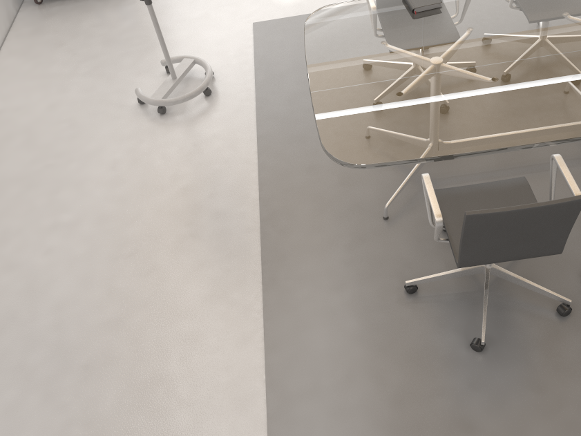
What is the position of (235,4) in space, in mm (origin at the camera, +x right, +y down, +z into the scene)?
(-451, -1744, 5006)

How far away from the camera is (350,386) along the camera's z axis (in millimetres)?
2620

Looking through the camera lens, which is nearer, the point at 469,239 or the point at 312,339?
the point at 469,239

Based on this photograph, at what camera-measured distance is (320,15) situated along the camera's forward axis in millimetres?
3304

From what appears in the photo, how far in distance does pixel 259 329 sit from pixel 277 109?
165 cm

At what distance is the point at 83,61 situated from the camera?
4750 millimetres

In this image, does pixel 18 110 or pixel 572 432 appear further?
pixel 18 110

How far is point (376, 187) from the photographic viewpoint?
11.1 ft

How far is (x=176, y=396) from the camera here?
272cm

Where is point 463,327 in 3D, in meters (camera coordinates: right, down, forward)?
(0.78, 0.49, 2.73)

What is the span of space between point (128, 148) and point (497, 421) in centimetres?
271

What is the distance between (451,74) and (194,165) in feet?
5.45

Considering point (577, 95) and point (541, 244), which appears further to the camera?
point (577, 95)

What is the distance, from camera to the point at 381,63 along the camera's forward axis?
2928 mm

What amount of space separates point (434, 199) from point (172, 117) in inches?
88.8

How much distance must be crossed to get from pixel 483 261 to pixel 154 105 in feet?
8.34

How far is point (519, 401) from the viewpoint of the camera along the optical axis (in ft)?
8.09

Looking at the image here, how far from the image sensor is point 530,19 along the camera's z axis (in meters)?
2.99

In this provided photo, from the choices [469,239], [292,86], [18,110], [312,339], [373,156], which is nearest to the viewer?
[469,239]

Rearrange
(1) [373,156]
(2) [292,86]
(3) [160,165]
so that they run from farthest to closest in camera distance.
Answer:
1. (2) [292,86]
2. (3) [160,165]
3. (1) [373,156]

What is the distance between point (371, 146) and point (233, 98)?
1.83 metres

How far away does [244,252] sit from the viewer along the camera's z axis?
10.6 feet

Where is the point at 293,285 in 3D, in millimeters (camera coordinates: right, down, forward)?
(14, 333, 3021)
